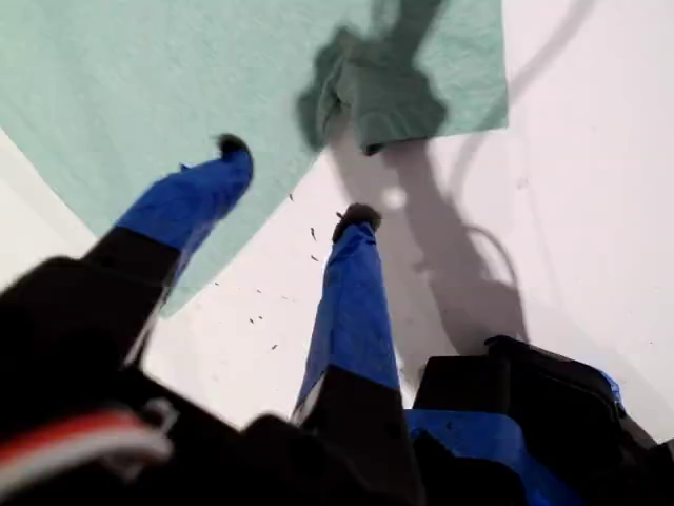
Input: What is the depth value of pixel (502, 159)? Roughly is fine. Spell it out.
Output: Twenty-six centimetres
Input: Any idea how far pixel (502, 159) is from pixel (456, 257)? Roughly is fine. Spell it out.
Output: Six centimetres
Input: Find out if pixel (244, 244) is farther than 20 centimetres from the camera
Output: Yes
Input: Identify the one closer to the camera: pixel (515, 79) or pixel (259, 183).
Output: Pixel (515, 79)
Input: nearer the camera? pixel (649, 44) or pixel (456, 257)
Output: Pixel (649, 44)
